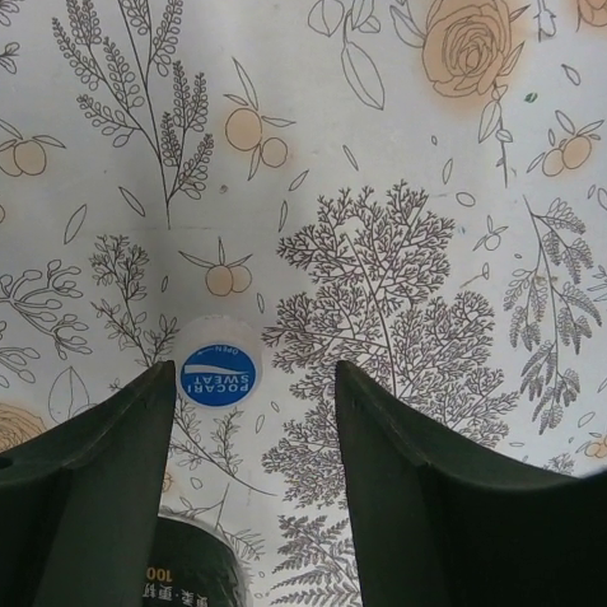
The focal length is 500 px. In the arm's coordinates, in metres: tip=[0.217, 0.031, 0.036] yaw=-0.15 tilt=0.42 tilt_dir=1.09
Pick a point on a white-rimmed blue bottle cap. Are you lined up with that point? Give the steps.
White-rimmed blue bottle cap: at (218, 374)
Going straight down, the gripper lands at: (248, 347)
Error right in the image ≈ -0.011 m
Error up in the image ≈ -0.009 m
Image right, in the arm's axes = (cos(yaw), sin(yaw)) = (cos(-0.15), sin(-0.15)) = (0.989, -0.149)
Image up, in the arm's axes = (-sin(yaw), cos(yaw)) = (0.149, 0.989)
Move = error right × image right + error up × image up = -0.011 × (0.989, -0.149) + (-0.009) × (0.149, 0.989) = (-0.012, -0.007) m
Goal = tip + move = (0.217, 0.031) + (-0.012, -0.007) = (0.205, 0.024) m
Distance to move = √((-0.012)² + (-0.007)²) = 0.014 m
Lined up (within 0.02 m)? 0.014 < 0.02, so yes
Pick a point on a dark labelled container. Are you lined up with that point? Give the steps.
Dark labelled container: at (183, 561)
Going straight down, the gripper lands at: (248, 347)
Error right in the image ≈ -0.028 m
Error up in the image ≈ -0.091 m
Image right, in the arm's axes = (cos(yaw), sin(yaw)) = (cos(-0.15), sin(-0.15)) = (0.989, -0.149)
Image up, in the arm's axes = (-sin(yaw), cos(yaw)) = (0.149, 0.989)
Move = error right × image right + error up × image up = -0.028 × (0.989, -0.149) + (-0.091) × (0.149, 0.989) = (-0.041, -0.086) m
Goal = tip + move = (0.217, 0.031) + (-0.041, -0.086) = (0.176, -0.055) m
Distance to move = √((-0.041)² + (-0.086)²) = 0.095 m
Lined up (within 0.02 m)? 0.095 ≥ 0.02, so no
